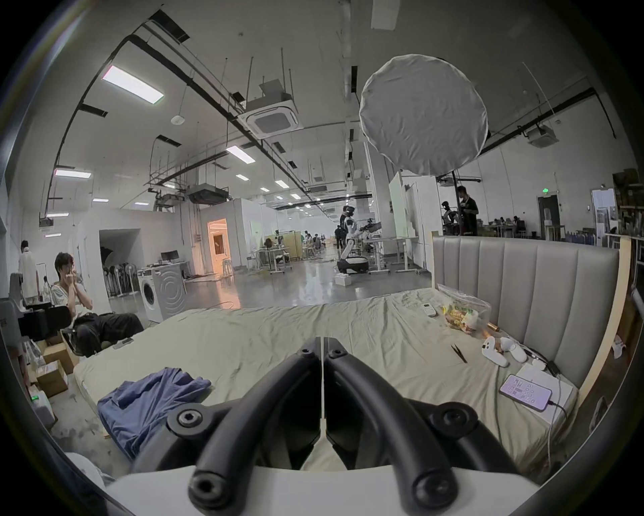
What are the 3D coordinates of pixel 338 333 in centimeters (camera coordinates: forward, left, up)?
(80.1, -7.1, -33.4)

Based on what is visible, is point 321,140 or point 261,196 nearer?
point 321,140

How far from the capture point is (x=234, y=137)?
16.643ft

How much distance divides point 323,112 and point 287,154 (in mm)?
2810

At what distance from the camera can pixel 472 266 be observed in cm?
70.4

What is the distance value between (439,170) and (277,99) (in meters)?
3.037

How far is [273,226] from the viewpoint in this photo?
7662mm

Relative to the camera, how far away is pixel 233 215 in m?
6.890

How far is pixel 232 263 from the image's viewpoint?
6935 mm

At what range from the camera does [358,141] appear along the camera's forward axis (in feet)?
21.042

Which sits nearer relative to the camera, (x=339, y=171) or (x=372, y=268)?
(x=372, y=268)

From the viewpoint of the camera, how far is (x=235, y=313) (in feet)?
3.896

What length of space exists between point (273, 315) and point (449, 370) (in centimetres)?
96.9

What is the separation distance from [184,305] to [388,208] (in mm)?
5858

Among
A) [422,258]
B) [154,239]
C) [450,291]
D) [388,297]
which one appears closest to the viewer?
[450,291]

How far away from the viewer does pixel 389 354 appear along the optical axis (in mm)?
590

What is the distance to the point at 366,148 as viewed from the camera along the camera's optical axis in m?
5.806

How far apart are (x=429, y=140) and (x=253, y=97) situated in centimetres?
550.7

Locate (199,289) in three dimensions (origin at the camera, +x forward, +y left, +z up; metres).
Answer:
(4.589, 3.434, -0.864)

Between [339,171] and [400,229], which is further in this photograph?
[339,171]

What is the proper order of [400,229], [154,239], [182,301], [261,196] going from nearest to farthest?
[182,301]
[400,229]
[154,239]
[261,196]

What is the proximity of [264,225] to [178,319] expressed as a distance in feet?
22.771

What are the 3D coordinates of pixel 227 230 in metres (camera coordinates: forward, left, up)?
(6.942, 3.755, 1.094)
